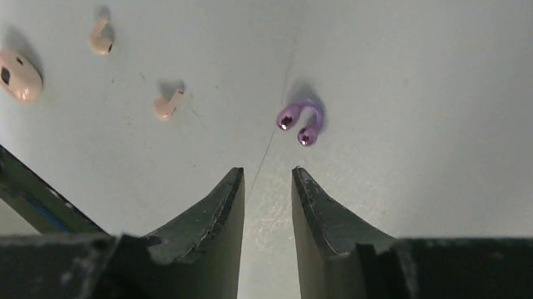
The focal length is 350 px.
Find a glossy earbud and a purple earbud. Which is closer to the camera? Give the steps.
Glossy earbud: at (163, 106), depth ≈ 27.1 cm
Purple earbud: at (288, 115), depth ≈ 21.6 cm
Comparison: 21.6 < 27.1
Closer: purple earbud
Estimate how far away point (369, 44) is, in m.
0.189
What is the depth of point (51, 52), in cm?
32.6
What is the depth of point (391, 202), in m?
0.224
